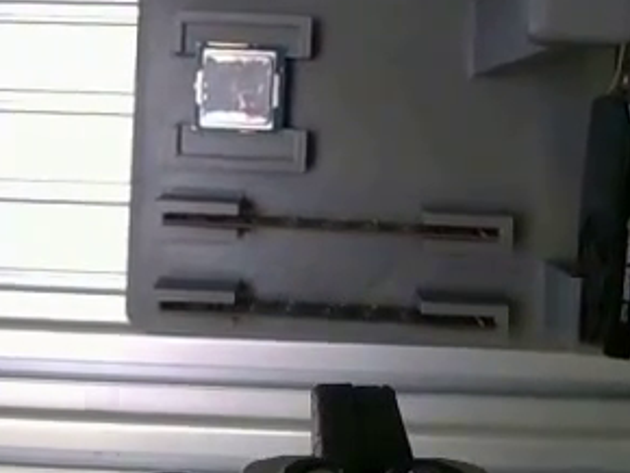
1. Grasp planning: width of the small square silver processor chip?
[1] 5cm
[2] 11cm
[3] 7cm
[4] 3cm
[4]
2. For this image, determine the depth of the grey parts tray.
[1] 36cm
[2] 135cm
[3] 70cm
[4] 19cm
[1]
3. Determine the distance from the grey parts tray at (402, 213) to the small square silver processor chip at (237, 74).
[1] 19cm
[2] 9cm
[3] 41cm
[2]
